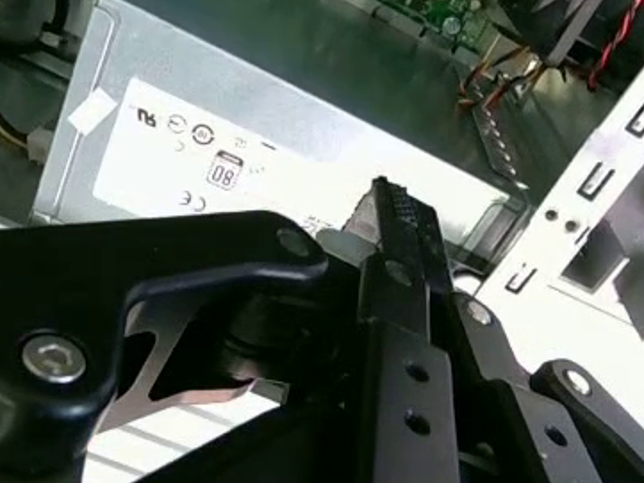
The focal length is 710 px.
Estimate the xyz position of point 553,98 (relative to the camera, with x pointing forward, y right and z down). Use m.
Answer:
(0.276, 0.091, -0.056)

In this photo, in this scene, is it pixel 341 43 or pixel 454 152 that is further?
pixel 341 43

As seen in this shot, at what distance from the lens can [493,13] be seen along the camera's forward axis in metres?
0.319

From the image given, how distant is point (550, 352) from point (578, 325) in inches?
1.00

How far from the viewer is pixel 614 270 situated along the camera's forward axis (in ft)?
1.161

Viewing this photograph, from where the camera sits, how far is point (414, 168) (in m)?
0.215

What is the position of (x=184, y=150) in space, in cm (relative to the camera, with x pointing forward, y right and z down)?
(21.7, -4.2, -2.7)

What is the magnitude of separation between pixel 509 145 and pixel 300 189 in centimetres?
8.6

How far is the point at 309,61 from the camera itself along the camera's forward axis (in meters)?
0.233

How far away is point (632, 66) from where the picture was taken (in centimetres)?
19.4

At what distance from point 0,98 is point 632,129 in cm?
27.0

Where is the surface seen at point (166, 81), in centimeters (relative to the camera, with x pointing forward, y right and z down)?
(20.7, -4.5, -4.6)

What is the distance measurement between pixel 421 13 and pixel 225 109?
0.155 metres

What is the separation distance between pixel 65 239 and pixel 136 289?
1.2 centimetres

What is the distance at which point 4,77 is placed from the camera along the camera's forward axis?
13.54 inches

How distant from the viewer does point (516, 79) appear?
0.255 meters

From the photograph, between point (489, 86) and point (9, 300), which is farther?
point (489, 86)

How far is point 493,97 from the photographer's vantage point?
0.261 metres

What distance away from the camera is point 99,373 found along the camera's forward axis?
0.243 ft

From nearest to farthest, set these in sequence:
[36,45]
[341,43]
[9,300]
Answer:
[9,300]
[341,43]
[36,45]

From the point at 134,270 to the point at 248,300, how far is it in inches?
0.80

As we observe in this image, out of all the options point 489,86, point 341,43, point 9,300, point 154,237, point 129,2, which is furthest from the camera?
point 489,86
